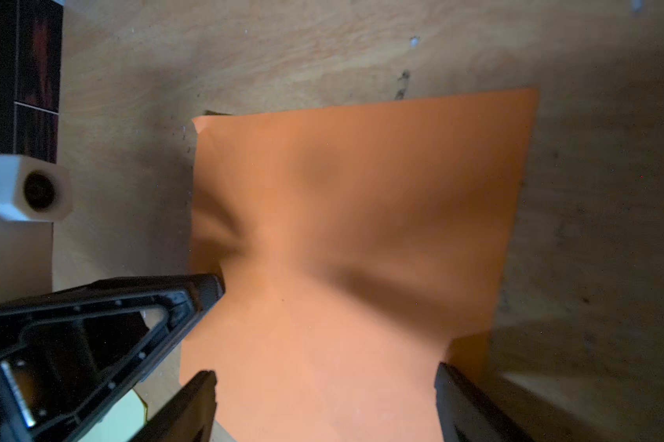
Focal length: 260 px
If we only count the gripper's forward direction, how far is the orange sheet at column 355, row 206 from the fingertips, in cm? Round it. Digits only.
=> 5
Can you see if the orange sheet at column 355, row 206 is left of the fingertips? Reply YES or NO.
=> NO.
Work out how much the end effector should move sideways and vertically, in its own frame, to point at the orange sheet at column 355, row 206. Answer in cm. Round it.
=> right 2 / up 5
